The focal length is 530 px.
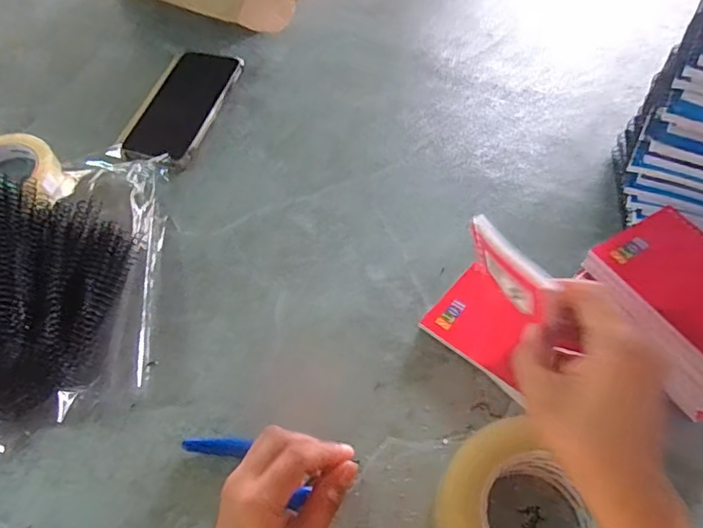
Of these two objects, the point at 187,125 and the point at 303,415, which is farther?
the point at 187,125

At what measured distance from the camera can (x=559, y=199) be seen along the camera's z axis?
53.3cm

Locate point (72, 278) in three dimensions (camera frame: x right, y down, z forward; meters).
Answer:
(-0.245, 0.014, 0.455)

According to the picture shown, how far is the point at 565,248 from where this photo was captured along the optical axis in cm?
49.3

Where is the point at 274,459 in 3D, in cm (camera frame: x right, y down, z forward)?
(-4.6, 11.7, 30.5)

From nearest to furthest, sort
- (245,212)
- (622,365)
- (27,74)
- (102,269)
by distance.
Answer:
(622,365) → (102,269) → (245,212) → (27,74)

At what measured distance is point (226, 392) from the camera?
1.377ft

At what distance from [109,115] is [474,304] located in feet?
1.664

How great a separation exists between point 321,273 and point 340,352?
85 mm

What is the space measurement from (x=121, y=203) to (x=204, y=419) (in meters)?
0.258

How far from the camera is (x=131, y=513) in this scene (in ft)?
1.219

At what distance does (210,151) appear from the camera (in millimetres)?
585

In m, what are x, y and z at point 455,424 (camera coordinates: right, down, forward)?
(0.081, 0.126, 0.405)

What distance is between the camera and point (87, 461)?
15.51 inches

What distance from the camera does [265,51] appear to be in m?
0.690

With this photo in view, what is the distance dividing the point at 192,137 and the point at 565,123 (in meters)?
0.400

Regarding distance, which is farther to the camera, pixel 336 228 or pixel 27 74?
pixel 27 74

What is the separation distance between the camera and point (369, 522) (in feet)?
1.197

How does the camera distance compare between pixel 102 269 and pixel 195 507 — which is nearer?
pixel 195 507

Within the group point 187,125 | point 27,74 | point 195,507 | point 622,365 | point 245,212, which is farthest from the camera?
point 27,74

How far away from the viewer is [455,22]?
0.720m

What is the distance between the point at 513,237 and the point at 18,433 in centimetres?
45.9

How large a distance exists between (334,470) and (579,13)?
646 millimetres
